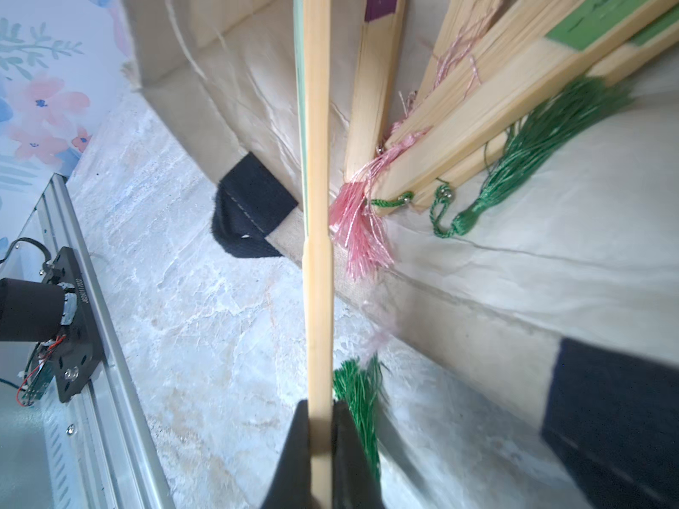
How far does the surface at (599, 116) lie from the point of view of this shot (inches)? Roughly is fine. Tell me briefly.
5 inches or so.
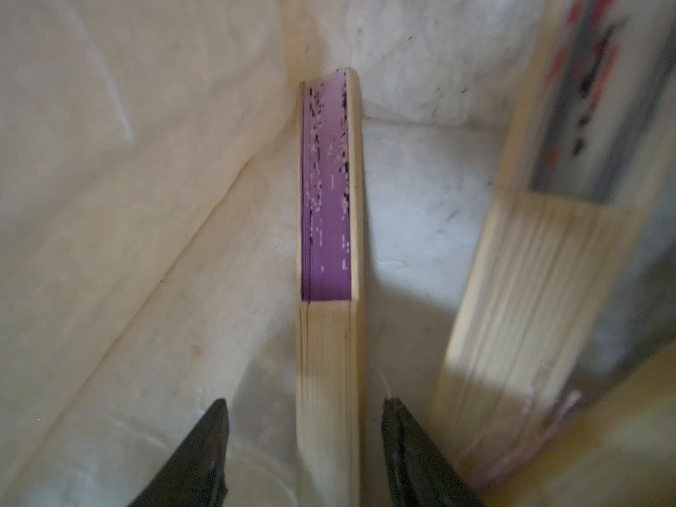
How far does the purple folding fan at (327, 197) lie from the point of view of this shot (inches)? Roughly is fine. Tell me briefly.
5 inches or so.
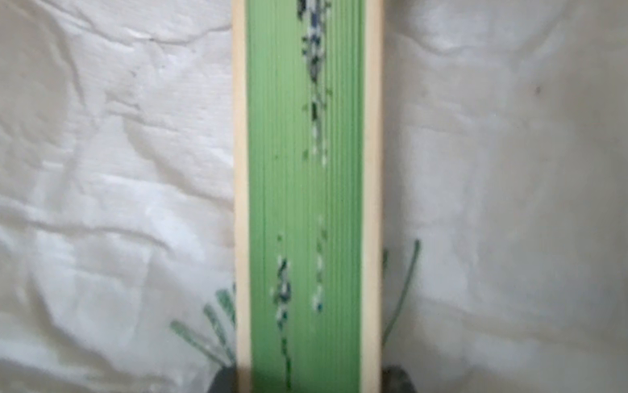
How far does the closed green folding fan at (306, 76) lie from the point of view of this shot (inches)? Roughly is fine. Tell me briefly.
4 inches or so.
